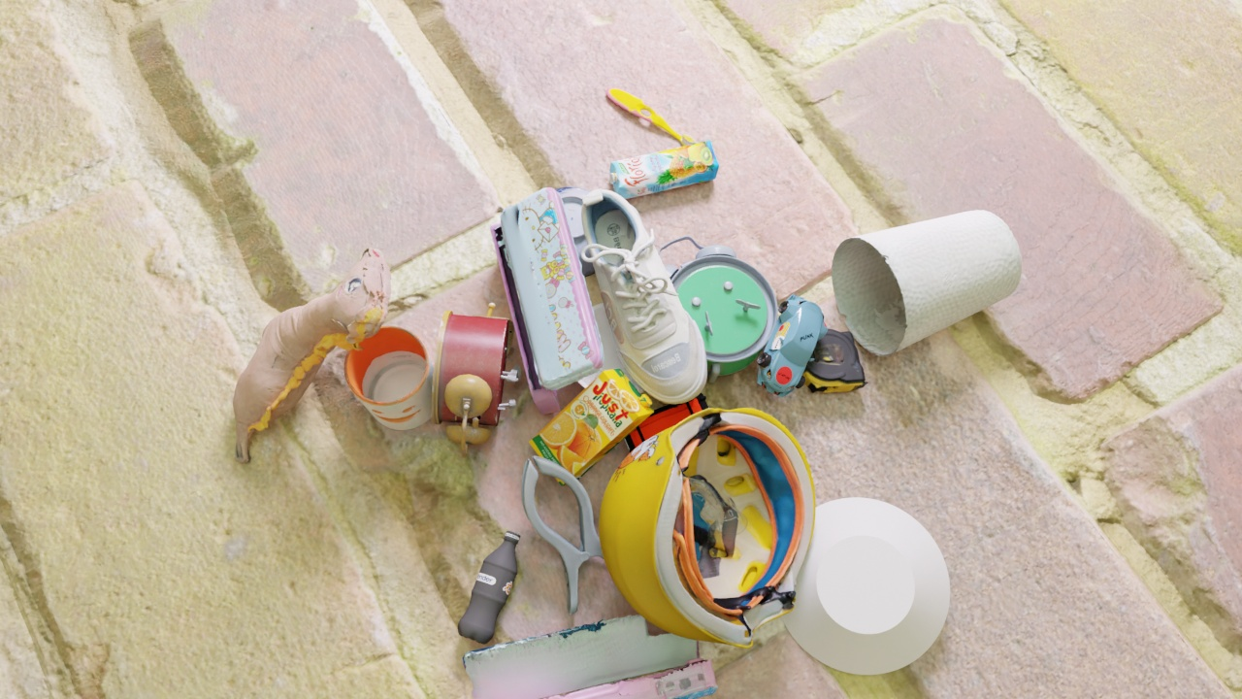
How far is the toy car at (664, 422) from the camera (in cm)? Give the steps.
Edges: (625, 439), (704, 396)
Actual size: about 9.6 cm
Size in pixels = sqrt((704 - 625)^2 + (439 - 396)^2) = 90 px
Focal length: about 890 px
Distance = focal length * actual size / size in pixels = 890 * 9.6 / 90 = 94.9 cm
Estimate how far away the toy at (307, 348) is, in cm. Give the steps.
Edges: (387, 264), (234, 417)
Actual size: about 21.0 cm
Size in pixels = sqrt((387 - 234)^2 + (417 - 264)^2) = 216 px
Distance = focal length * actual size / size in pixels = 890 * 21.0 / 216 = 86.5 cm
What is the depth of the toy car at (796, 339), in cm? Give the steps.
Edges: (811, 301), (769, 392)
Actual size: about 10.5 cm
Size in pixels = sqrt((811 - 769)^2 + (392 - 301)^2) = 100 px
Distance = focal length * actual size / size in pixels = 890 * 10.5 / 100 = 93.5 cm
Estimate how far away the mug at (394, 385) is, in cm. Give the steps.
Edges: (390, 326), (390, 429)
Actual size: about 10.5 cm
Size in pixels = 429 - 326 = 103 px
Distance = focal length * actual size / size in pixels = 890 * 10.5 / 103 = 90.7 cm
